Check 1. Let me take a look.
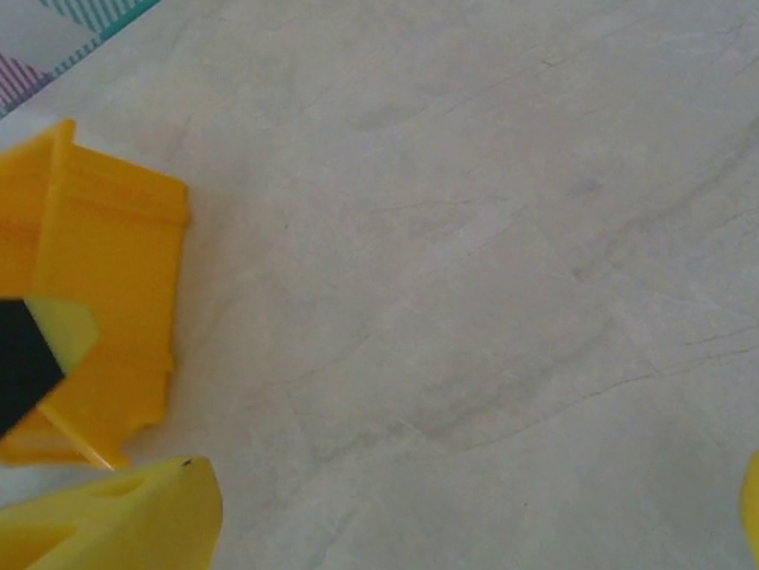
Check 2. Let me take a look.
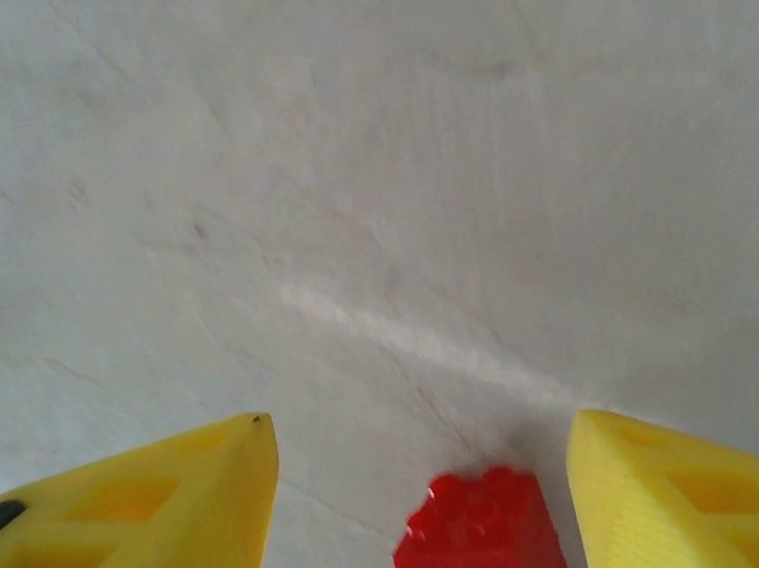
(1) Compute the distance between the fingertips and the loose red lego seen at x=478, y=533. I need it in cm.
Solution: 5.6
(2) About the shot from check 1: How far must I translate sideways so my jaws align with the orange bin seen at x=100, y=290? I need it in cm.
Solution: left 19.5
